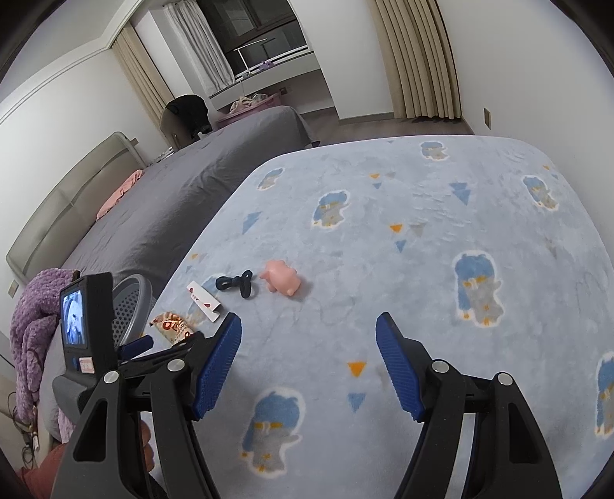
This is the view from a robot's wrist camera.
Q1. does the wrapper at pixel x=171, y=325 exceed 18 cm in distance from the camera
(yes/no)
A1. Yes.

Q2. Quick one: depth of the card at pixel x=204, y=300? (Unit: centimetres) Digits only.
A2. 29.3

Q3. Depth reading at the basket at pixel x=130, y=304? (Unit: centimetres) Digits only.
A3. 47.2

